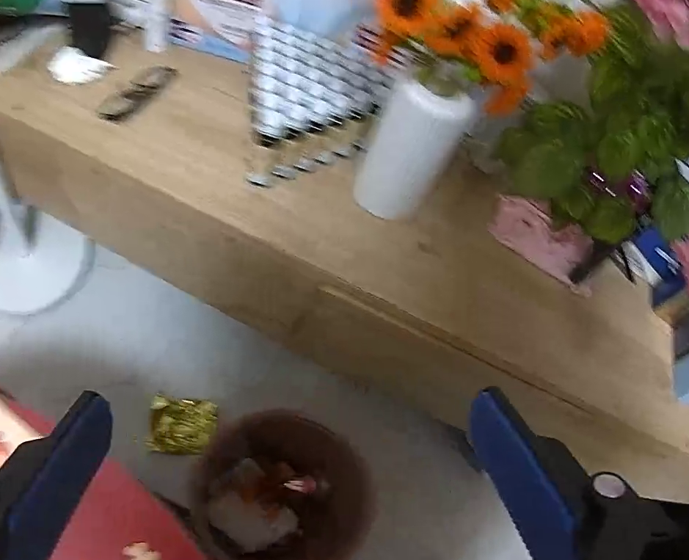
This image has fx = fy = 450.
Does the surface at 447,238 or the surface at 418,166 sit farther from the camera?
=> the surface at 447,238
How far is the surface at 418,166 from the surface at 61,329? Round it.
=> 77 cm
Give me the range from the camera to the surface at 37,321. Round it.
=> 79 cm
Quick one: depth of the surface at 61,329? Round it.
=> 80 cm
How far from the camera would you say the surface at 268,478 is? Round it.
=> 73 cm
